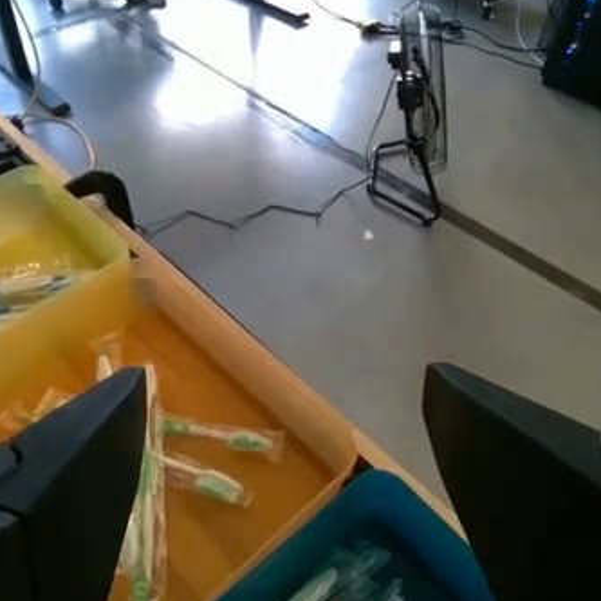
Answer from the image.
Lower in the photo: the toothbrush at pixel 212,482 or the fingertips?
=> the toothbrush at pixel 212,482
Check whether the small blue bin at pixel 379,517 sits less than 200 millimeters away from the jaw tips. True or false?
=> false
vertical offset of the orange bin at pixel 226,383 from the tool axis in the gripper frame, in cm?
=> 18.7 centimeters down
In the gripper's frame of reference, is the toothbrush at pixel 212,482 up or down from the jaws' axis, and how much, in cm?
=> 22.2 centimeters down
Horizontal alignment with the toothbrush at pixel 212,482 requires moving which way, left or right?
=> left
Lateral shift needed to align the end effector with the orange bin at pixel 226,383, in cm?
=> 2.3 centimeters left
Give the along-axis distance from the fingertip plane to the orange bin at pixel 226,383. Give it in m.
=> 0.323 meters
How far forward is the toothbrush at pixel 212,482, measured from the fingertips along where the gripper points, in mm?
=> 243 millimeters
